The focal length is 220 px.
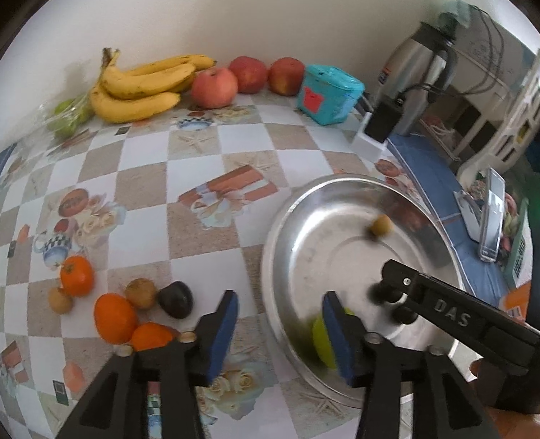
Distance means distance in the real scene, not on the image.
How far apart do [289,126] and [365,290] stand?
0.247 m

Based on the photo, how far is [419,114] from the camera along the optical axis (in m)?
0.361

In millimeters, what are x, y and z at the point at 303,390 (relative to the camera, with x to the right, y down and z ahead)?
(26, 138, 138)

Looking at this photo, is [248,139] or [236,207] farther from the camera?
[248,139]

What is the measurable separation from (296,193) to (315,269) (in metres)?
0.072

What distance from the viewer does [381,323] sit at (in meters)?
0.178

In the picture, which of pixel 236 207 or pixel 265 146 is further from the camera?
pixel 265 146

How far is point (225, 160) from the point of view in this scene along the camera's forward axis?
0.250 metres

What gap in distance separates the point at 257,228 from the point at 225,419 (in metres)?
0.175

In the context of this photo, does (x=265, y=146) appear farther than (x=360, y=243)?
Yes

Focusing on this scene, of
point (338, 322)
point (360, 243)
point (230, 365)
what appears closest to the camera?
point (338, 322)

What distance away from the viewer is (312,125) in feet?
1.069

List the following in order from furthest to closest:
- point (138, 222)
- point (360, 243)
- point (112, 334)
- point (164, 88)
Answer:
point (164, 88) → point (360, 243) → point (138, 222) → point (112, 334)

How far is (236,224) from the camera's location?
0.687 ft

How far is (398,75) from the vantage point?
316 mm

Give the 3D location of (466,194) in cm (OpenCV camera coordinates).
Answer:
(39.2, -6.1, 31.2)

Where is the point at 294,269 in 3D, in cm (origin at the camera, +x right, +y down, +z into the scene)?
(2.2, 4.5, 19.3)

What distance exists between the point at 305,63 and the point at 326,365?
0.533 m

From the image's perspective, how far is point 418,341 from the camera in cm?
16.9

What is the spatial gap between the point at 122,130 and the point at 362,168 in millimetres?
359

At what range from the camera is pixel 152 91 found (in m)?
0.256

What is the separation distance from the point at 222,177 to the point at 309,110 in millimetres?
200

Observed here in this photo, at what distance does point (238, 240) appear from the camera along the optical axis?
0.660ft
